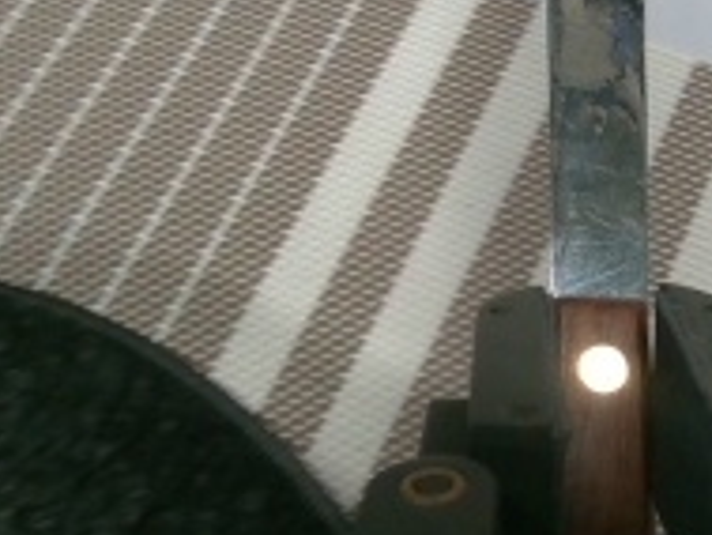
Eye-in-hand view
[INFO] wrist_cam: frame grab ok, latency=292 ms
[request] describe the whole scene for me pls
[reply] A dark gripper is at the lower right, around a flat metal tool with a riveted wooden handle. Under it is a brown and white striped woven mat. A round black speckled surface with a raised rim fills the lower left corner.
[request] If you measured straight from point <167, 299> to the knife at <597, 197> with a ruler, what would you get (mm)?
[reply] about 93 mm
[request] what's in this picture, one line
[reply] A close-up of a gripper at a wood-handled metal utensil over a striped woven mat, with part of a round dark object in the corner.
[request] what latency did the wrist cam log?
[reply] It logged a latency of 292 ms.
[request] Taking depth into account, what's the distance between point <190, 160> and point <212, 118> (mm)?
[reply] about 10 mm
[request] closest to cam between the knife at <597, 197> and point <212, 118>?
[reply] the knife at <597, 197>
